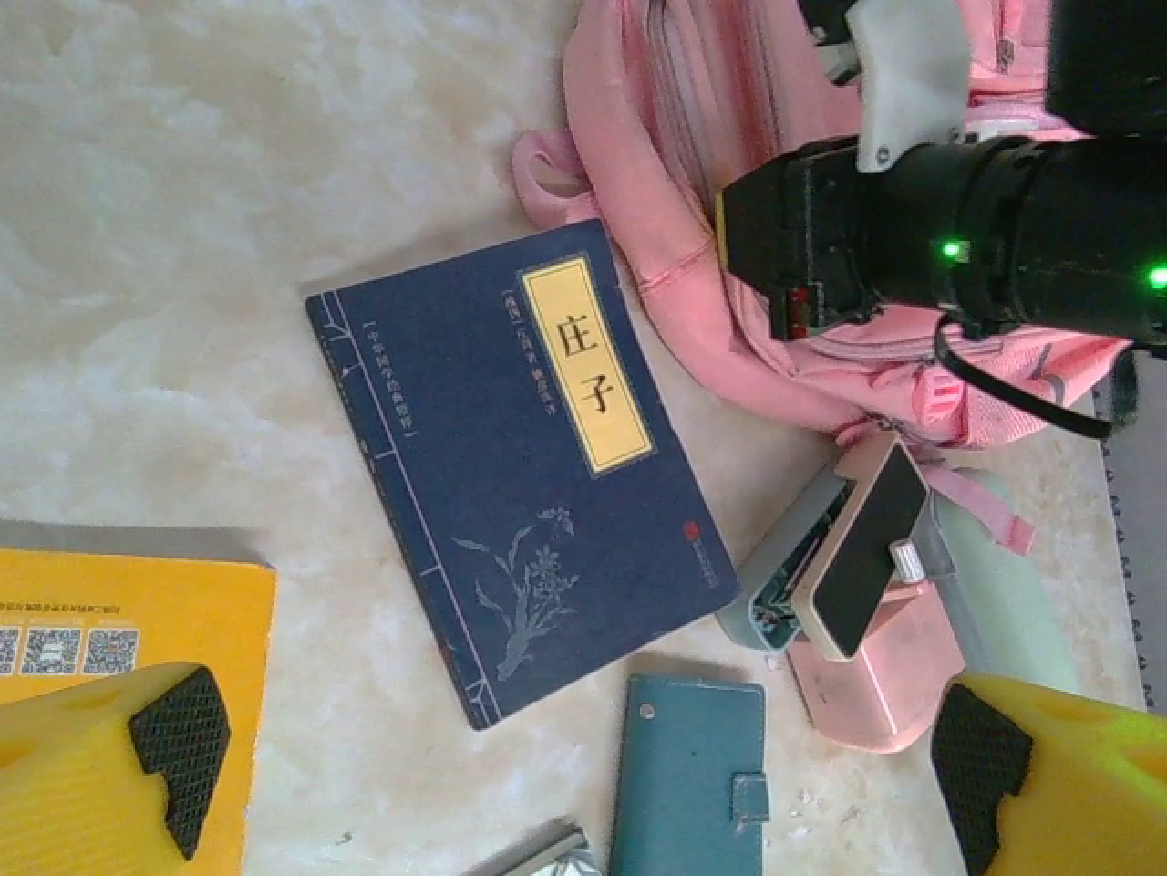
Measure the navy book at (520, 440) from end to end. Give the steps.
Physical size ≈ 18.4 cm
Edges: (450, 259), (608, 663)
Size in pixels = √((608 - 450)² + (663 - 259)²) = 434 px
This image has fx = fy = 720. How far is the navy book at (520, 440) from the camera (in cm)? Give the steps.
Distance = focal length · physical size / size in pixels = 720 · 18.4 / 434 = 30.5 cm
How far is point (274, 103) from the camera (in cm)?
29.4
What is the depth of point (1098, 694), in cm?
56.3
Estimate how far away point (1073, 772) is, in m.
0.069
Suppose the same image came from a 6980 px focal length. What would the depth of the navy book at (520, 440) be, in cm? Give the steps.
Distance = focal length · physical size / size in pixels = 6980 · 18.4 / 434 = 295.9 cm
